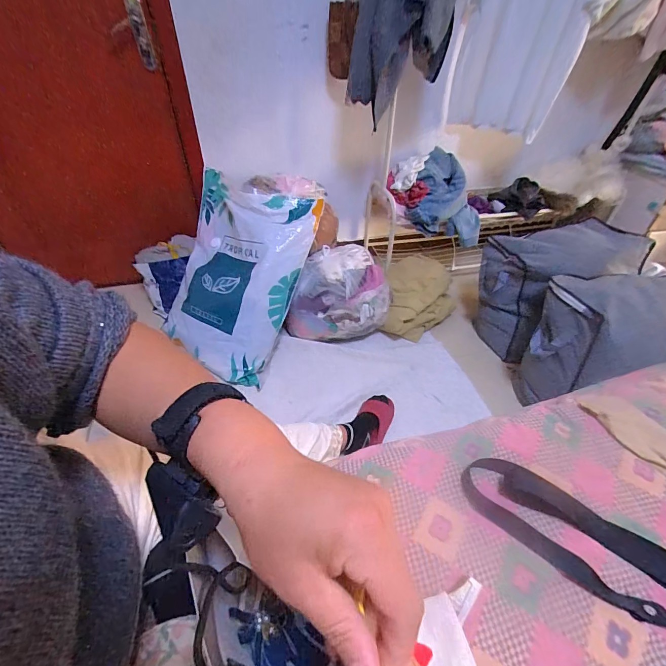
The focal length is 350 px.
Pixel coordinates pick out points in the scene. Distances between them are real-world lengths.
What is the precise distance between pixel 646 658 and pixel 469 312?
157.2 cm

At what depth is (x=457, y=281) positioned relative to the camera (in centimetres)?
171.7

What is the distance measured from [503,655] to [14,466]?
477 millimetres

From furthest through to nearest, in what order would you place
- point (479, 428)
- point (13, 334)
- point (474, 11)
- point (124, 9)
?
point (474, 11)
point (124, 9)
point (479, 428)
point (13, 334)

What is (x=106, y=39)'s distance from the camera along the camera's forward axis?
1072 mm

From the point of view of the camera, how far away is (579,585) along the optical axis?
1.353ft

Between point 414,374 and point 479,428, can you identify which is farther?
point 414,374

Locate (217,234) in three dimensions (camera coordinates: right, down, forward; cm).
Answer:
(-41.7, -35.5, 127.0)

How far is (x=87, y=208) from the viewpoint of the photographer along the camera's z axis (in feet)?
4.910

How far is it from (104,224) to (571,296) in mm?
1791

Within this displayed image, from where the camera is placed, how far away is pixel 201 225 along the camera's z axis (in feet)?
4.242

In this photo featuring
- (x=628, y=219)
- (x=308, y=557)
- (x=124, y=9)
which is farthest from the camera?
(x=628, y=219)

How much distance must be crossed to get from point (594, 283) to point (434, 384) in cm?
56.7

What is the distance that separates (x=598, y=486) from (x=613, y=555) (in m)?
0.086

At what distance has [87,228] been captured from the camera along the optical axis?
1.558 m

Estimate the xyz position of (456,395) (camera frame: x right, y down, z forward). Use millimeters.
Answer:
(429, 215, 1220)

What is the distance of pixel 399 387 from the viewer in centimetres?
125.6

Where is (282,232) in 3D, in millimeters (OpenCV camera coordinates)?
(-156, -312, 1094)

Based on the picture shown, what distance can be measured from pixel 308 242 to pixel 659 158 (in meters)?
1.655

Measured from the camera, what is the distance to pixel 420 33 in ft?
3.306

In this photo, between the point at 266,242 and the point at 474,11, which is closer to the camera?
the point at 266,242

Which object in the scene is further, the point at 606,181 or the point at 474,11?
the point at 606,181

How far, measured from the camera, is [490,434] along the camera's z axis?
53.2 centimetres
